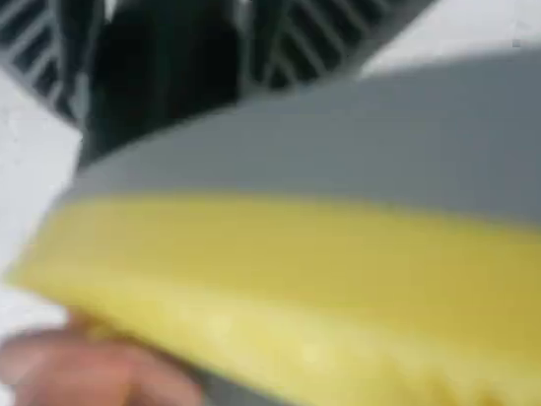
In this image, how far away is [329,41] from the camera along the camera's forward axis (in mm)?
74

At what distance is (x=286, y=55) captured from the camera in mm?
77

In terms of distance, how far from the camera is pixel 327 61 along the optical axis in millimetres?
77

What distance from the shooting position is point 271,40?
75 mm

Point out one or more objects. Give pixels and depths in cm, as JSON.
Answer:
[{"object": "black sleeve", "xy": [160, 70], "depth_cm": 7.9}]

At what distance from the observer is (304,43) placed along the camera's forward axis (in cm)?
7.5

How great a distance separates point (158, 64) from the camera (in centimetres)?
7.9

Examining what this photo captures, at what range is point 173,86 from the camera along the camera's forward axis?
0.079m
